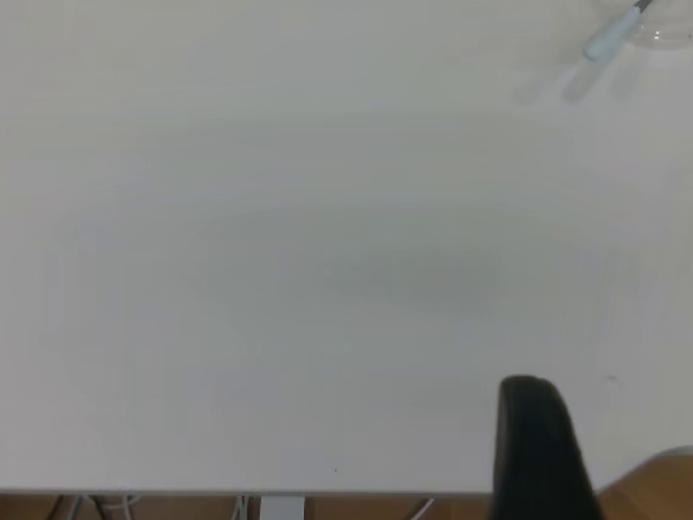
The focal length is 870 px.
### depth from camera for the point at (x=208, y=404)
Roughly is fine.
50 centimeters

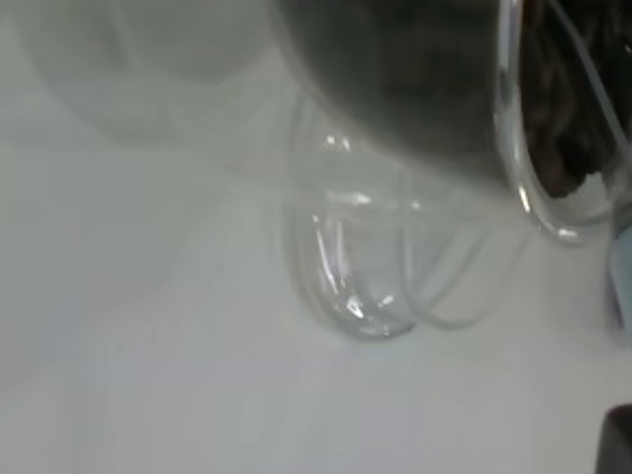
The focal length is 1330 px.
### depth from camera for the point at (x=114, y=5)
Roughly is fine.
23 centimeters

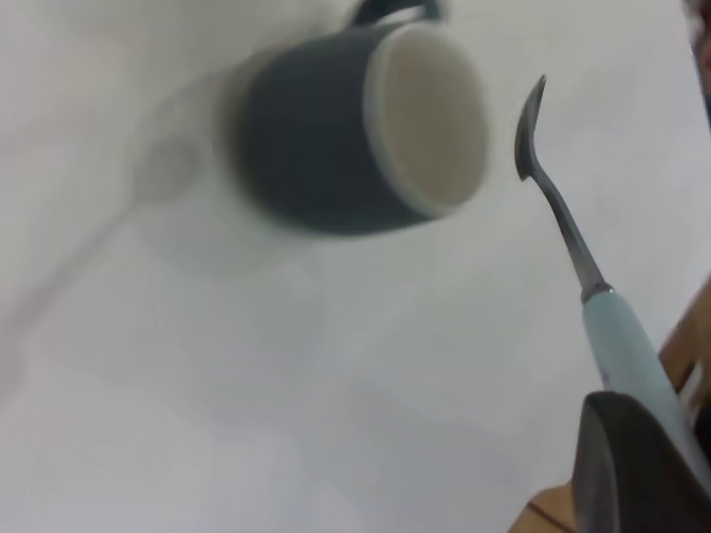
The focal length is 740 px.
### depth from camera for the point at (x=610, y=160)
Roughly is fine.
63 centimeters

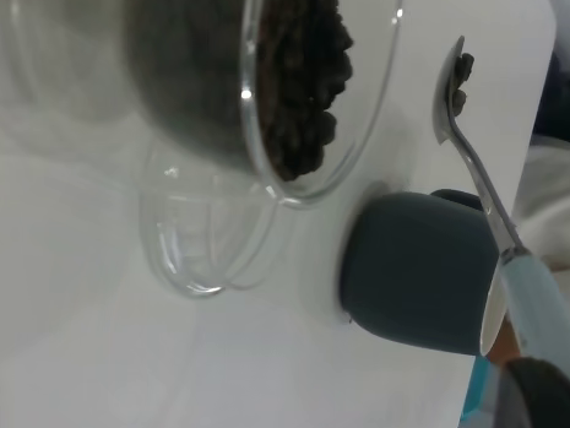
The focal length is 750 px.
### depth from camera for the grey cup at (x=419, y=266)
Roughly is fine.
43 centimeters

